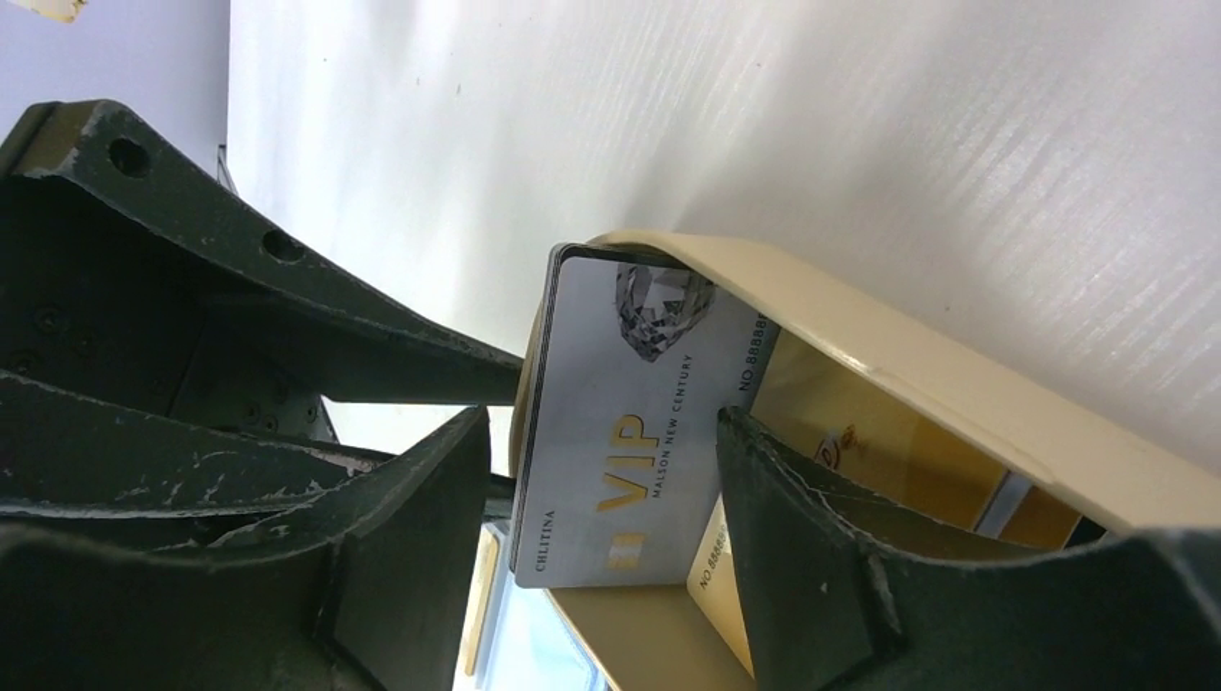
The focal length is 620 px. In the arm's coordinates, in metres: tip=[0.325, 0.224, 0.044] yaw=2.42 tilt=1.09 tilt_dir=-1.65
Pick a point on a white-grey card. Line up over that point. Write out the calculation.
White-grey card: pixel (654, 344)
Where the gripper would land: (600, 417)
Error right in the image ≈ 0.015 m
Error up in the image ≈ 0.018 m
Image right, in the arm's axes = (cos(yaw), sin(yaw)) = (cos(2.42), sin(2.42)) = (-0.751, 0.661)
Image up, in the arm's axes = (-sin(yaw), cos(yaw)) = (-0.661, -0.751)
Move = error right * image right + error up * image up = 0.015 * (-0.751, 0.661) + 0.018 * (-0.661, -0.751) = (-0.023, -0.004) m
New position = tip + move = (0.325, 0.224) + (-0.023, -0.004) = (0.302, 0.220) m
Length of the move = sqrt((-0.023)^2 + (-0.004)^2) = 0.023 m
Already lined up (within 0.02 m)? 0.023 >= 0.02, so no
